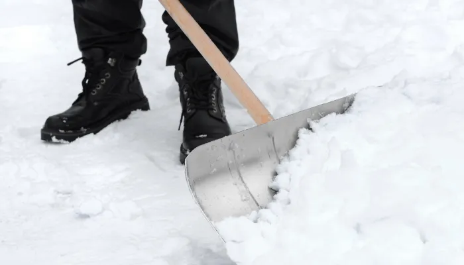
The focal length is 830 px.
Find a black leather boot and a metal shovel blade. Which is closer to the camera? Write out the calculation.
Black leather boot: pixel (99, 97), depth ≈ 220.2 cm
Metal shovel blade: pixel (247, 163), depth ≈ 161.7 cm
Depths: 161.7 < 220.2
Answer: metal shovel blade
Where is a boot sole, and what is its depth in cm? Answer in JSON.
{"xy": [93, 128], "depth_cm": 217.1}
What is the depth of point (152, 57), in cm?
272.5
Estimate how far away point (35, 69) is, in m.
2.646
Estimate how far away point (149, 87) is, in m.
2.521
